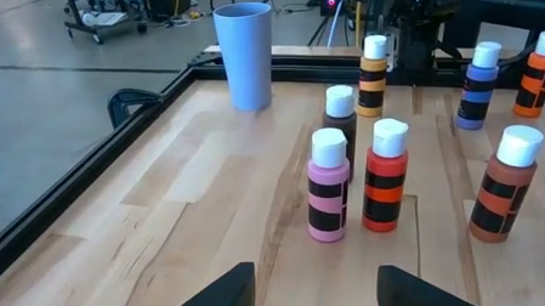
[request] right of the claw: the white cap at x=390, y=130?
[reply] yes
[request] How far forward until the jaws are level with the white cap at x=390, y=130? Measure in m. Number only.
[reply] 0.21
